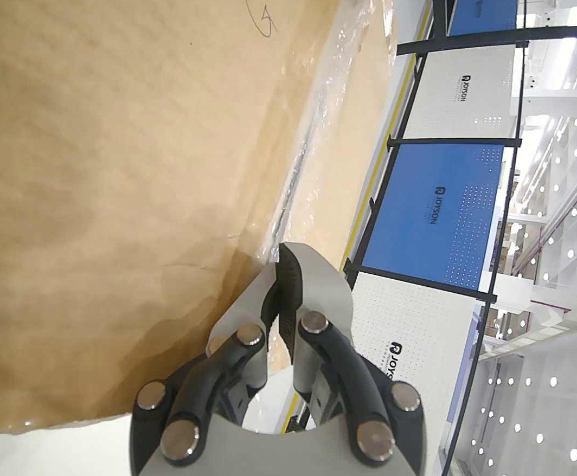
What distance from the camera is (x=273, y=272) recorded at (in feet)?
0.373

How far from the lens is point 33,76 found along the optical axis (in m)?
0.056

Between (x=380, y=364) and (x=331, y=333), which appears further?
(x=380, y=364)

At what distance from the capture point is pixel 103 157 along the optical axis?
0.229ft

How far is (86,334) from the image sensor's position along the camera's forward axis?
73mm

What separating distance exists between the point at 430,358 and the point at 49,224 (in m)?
2.287

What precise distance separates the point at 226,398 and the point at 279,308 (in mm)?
42

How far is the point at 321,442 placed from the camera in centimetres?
5.5

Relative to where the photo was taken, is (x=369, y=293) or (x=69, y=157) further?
(x=369, y=293)

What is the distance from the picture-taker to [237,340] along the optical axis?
0.263 ft

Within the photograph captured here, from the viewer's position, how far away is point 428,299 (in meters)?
2.024

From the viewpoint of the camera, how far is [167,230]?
0.088 metres

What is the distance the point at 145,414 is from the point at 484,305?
2.400m

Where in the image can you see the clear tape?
(313, 109)

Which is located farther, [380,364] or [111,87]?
[380,364]

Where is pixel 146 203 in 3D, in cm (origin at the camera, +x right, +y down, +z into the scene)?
(-4.5, -1.0, 8.1)

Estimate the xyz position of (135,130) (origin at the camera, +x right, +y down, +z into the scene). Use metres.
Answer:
(-0.044, -0.030, 0.075)

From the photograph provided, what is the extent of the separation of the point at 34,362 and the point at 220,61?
108 millimetres
